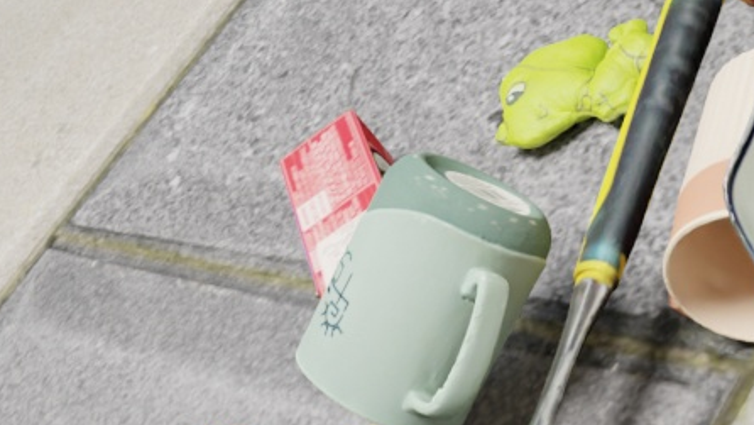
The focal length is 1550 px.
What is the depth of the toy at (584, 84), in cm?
85.9
